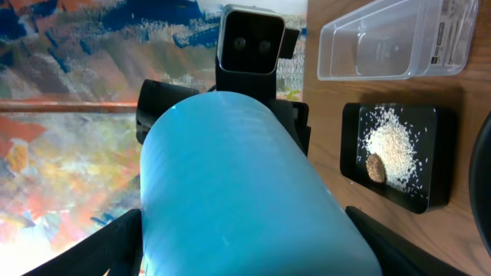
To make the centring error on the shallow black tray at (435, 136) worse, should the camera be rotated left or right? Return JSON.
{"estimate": "left"}
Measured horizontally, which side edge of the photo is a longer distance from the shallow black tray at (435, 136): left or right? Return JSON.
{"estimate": "left"}
